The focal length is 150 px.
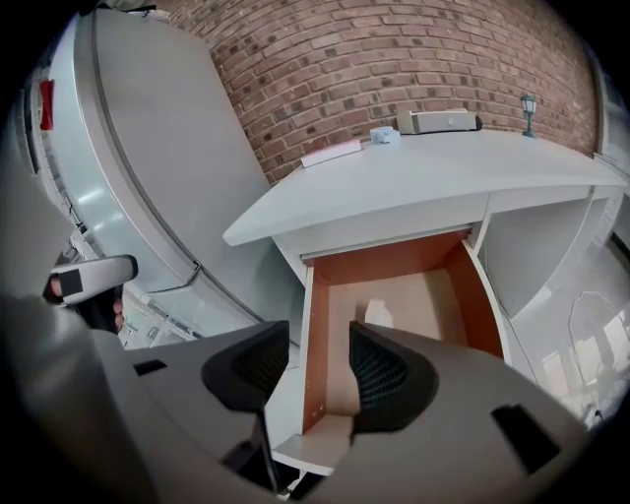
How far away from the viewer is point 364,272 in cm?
28.8

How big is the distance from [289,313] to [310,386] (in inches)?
15.68

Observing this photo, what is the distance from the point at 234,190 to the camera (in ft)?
1.329

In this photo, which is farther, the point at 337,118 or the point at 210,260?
the point at 337,118

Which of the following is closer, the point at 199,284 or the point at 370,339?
the point at 370,339

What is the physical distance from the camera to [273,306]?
0.475m

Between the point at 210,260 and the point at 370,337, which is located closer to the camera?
the point at 370,337

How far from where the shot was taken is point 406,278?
28.9cm

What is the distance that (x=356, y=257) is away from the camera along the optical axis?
24.8 cm

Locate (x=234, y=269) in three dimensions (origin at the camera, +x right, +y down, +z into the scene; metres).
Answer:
(-0.216, 0.047, 0.358)

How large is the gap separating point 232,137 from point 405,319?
730 millimetres

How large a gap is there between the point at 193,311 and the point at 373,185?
482 mm

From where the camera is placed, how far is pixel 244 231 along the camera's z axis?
144 mm

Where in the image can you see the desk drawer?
[433, 296]

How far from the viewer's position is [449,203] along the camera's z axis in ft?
0.449

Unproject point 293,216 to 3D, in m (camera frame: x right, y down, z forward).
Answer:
(-0.021, -0.031, 0.129)

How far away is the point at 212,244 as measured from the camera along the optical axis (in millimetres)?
303

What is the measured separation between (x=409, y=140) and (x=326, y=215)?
378 millimetres
